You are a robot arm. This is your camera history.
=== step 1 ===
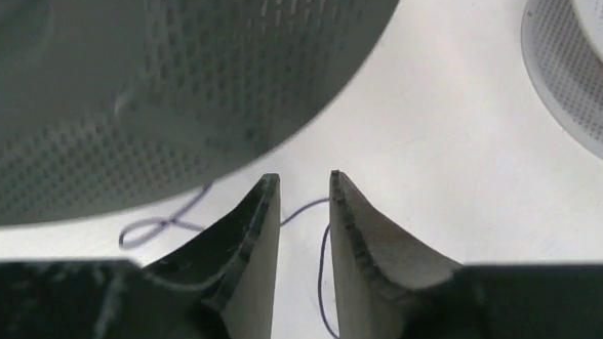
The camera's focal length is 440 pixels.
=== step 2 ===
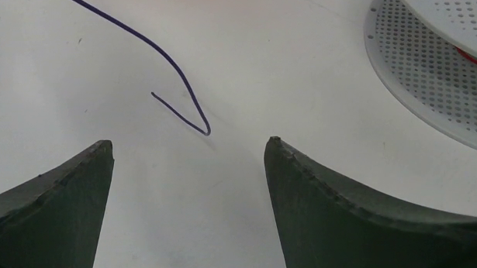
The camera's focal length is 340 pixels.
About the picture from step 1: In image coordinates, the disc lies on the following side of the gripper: right.
